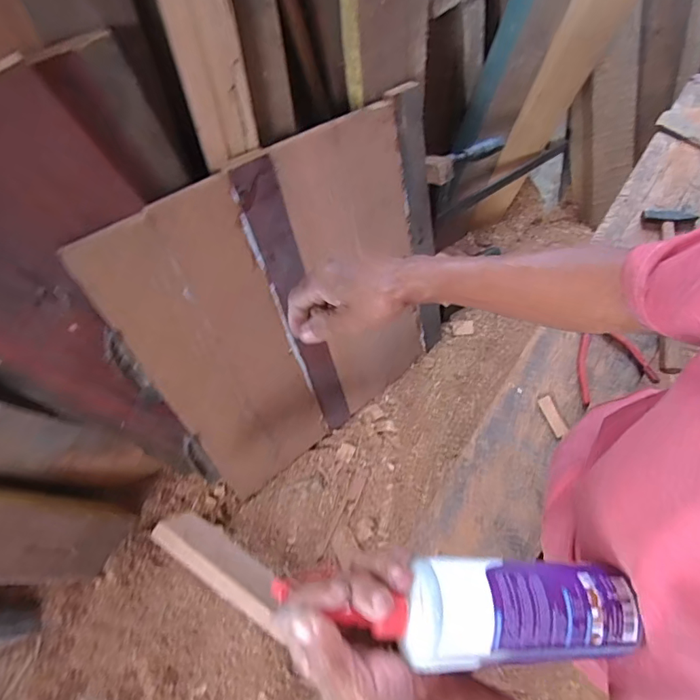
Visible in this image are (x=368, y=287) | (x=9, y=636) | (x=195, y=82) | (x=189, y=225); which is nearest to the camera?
(x=368, y=287)

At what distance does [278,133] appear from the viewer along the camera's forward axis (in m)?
0.69

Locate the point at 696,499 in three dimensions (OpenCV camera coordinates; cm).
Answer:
(20.3, 8.7, 26.3)

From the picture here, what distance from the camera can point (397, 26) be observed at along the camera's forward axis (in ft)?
2.27

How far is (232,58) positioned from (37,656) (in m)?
1.07

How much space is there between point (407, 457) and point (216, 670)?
0.55 metres

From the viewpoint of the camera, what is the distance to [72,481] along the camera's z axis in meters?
0.94

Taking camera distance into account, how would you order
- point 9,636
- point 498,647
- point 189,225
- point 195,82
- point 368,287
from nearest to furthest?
point 498,647, point 368,287, point 195,82, point 189,225, point 9,636

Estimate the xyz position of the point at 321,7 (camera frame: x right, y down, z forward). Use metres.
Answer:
(-0.037, -0.483, 0.670)

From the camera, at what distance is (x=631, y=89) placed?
3.585ft

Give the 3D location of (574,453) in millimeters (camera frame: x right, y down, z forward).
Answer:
(283, 130, 581)

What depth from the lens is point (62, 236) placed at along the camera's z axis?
22.98 inches

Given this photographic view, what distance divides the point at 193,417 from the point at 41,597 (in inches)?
19.07

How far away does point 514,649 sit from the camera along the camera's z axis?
1.047 ft

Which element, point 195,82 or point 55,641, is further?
point 55,641

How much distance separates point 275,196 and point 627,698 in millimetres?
681

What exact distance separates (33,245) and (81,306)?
4.25 inches

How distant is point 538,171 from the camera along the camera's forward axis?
119.9 centimetres

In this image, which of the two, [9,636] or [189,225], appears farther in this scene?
[9,636]

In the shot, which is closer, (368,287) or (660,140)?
(368,287)

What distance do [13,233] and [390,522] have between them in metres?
0.79

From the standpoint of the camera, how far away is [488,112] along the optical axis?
1.04 metres

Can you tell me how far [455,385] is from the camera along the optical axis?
1.08 meters
